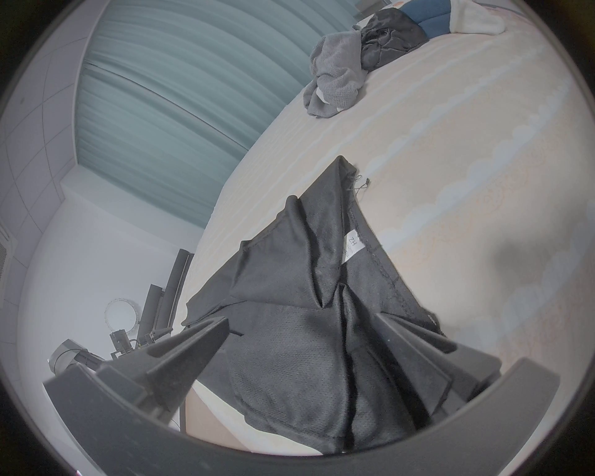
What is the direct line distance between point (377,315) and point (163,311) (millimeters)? ~2437 millimeters
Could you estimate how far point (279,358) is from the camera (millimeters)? ~109 millimeters
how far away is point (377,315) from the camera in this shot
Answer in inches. ~3.2 inches
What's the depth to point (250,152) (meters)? ~1.010 meters
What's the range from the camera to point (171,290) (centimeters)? ~175.9 centimeters
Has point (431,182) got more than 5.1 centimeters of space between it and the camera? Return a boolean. True
